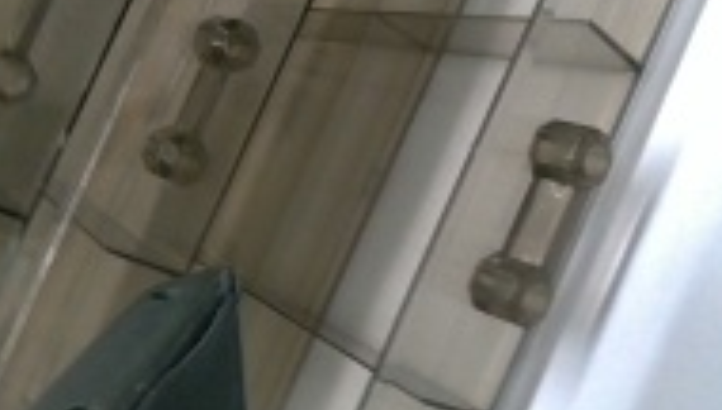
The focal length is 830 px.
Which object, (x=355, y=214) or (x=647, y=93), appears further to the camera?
(x=355, y=214)

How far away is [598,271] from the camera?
0.148m

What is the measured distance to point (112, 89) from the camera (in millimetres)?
169

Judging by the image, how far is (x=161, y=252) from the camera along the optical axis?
0.181m

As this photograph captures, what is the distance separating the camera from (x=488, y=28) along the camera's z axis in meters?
0.199

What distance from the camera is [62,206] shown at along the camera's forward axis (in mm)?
169

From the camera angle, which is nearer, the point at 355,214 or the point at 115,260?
the point at 115,260

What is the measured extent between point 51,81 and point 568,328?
0.351 ft

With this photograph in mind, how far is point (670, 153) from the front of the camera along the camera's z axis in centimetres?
14.5

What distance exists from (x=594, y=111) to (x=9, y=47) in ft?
0.351

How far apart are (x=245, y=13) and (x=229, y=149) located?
2.9 centimetres

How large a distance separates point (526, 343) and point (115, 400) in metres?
0.100

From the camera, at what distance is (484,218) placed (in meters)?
0.140

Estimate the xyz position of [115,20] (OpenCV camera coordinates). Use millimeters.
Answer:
(-47, -35, 167)

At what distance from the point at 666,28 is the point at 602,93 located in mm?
21

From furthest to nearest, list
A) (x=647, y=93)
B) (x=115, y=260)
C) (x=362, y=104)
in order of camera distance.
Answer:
(x=362, y=104)
(x=115, y=260)
(x=647, y=93)

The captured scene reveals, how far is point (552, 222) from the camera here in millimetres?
138

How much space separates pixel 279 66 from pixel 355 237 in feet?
0.151

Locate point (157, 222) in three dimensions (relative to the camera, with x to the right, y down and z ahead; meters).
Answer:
(-0.043, 0.004, 0.179)

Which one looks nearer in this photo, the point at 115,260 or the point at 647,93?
the point at 647,93

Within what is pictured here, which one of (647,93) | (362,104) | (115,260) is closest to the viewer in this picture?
(647,93)

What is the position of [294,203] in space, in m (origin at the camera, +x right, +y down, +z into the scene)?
(-0.015, 0.000, 0.196)

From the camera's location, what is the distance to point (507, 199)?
0.141 metres
